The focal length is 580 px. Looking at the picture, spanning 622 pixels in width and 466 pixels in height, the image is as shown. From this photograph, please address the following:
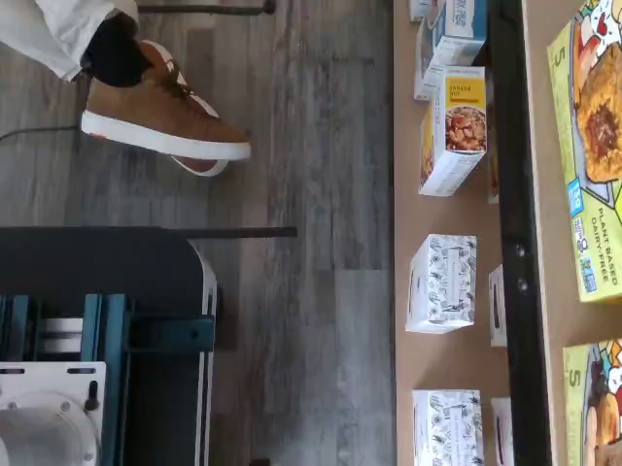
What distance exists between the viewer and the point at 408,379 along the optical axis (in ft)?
3.056

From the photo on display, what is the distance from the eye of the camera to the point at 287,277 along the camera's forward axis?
1050 millimetres

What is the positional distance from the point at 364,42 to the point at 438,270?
582 mm

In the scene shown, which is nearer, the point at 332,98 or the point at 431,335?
the point at 431,335

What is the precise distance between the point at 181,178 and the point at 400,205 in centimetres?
41.3

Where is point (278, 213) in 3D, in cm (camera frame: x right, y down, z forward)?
(-7.5, -5.6, 107.9)

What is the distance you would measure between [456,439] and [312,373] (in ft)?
0.987

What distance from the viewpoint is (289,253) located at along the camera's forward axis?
106.0 cm

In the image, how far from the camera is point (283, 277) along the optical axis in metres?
1.050

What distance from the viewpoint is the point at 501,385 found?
2.991ft

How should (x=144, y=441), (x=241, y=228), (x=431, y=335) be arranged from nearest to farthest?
(x=144, y=441)
(x=431, y=335)
(x=241, y=228)

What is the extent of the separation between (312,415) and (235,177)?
1.483ft

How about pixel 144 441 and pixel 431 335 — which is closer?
pixel 144 441

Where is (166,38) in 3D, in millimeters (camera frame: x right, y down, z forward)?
(-306, -411, 1181)

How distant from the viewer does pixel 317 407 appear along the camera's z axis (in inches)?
39.31

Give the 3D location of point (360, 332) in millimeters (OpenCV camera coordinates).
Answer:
(71, 156, 1023)

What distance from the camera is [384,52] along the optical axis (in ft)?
3.808

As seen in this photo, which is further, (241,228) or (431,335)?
(241,228)

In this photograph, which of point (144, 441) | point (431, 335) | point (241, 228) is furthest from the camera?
point (241, 228)

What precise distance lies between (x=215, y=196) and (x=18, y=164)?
38.2 centimetres

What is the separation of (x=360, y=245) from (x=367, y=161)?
6.41 inches

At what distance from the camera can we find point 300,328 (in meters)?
1.029

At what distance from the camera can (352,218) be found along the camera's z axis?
42.18 inches
